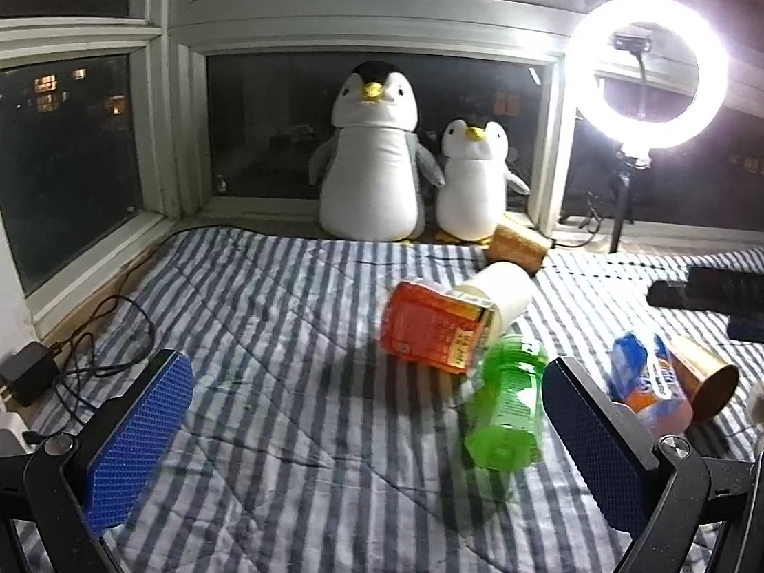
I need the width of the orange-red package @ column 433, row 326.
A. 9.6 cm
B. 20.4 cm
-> A
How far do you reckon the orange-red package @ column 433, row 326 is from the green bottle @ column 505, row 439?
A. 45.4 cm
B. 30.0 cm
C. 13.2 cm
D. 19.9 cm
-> C
